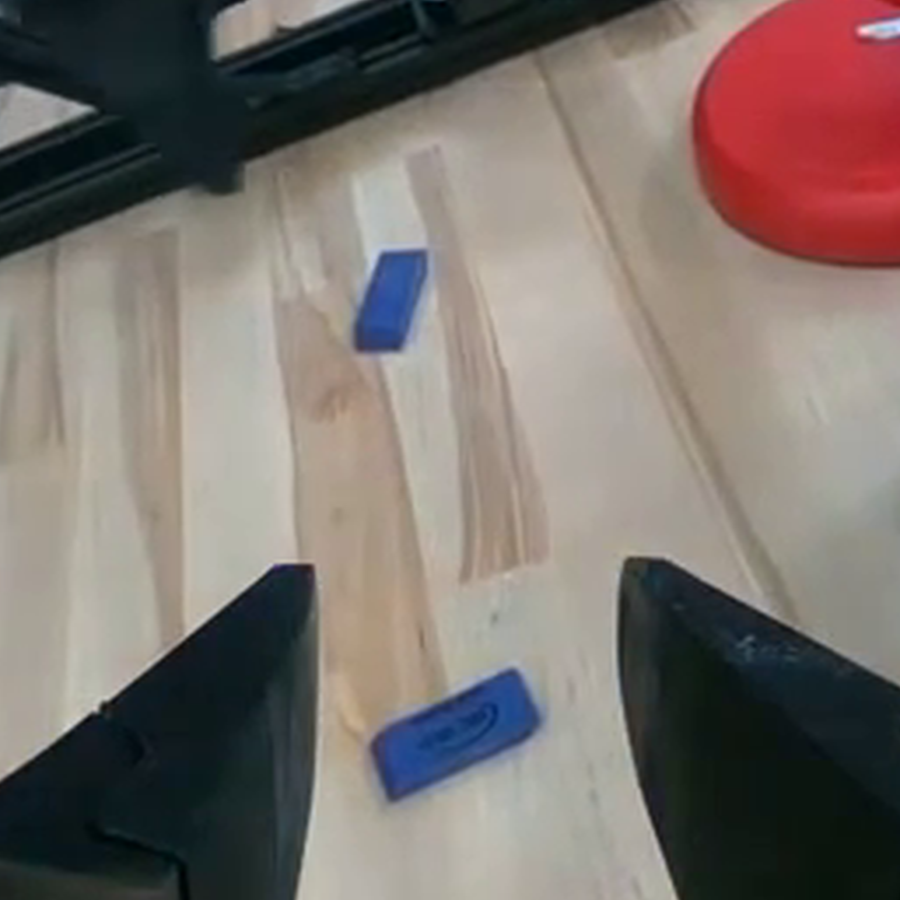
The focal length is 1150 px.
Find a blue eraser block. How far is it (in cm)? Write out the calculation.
Location: (481, 719)
Edges: (379, 769), (531, 698)
Size in the image = sqrt((531 - 379)^2 + (769 - 698)^2) = 168 px
Real size ≈ 4.8 cm
Depth = focal length * real size / size in the image = 1150 * 4.8 / 168 = 32.9 cm
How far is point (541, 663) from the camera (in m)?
0.340
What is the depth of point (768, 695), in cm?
7.8
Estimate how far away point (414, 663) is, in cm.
35.5
